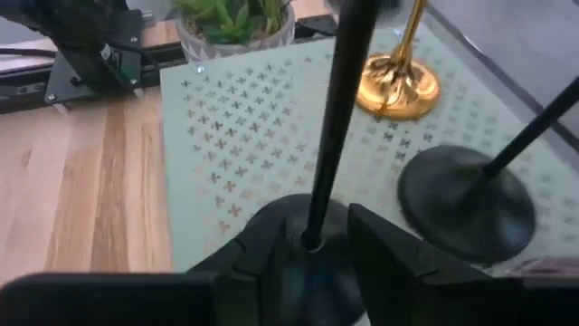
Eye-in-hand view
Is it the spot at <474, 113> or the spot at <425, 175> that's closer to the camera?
The spot at <425, 175>.
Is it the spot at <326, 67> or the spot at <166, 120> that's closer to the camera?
The spot at <166, 120>.
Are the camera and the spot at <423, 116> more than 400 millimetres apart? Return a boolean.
False
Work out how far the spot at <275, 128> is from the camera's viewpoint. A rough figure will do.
191 millimetres.
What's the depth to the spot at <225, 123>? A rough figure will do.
193 millimetres.
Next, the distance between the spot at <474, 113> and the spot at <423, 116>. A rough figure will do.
34 millimetres.
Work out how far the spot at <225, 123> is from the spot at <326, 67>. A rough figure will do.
90 millimetres.
